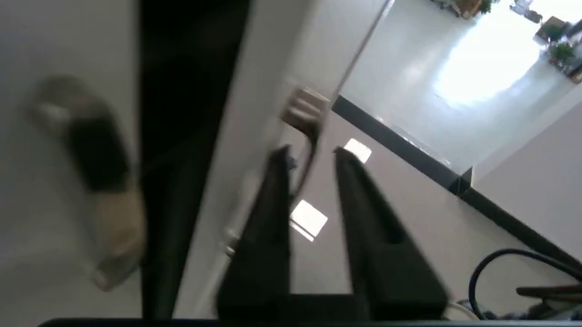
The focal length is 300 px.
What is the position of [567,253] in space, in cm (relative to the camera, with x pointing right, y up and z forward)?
(106.2, -32.7, 112.2)

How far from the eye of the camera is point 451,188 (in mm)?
1299

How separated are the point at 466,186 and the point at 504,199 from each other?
14.1cm

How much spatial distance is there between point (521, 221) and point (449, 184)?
29.0cm

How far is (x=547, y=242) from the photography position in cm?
113.1

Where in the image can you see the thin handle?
(307, 114)

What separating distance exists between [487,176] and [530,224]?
248 millimetres

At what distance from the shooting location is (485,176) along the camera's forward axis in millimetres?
1173

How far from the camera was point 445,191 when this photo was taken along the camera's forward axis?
1276 mm

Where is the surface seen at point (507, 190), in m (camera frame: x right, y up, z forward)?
(0.852, -0.086, 1.148)

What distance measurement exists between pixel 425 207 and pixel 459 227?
0.480 feet

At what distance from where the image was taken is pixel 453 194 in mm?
1272

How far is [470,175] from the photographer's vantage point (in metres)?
1.275

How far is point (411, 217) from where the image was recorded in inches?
44.76

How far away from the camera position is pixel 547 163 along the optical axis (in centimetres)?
104.2
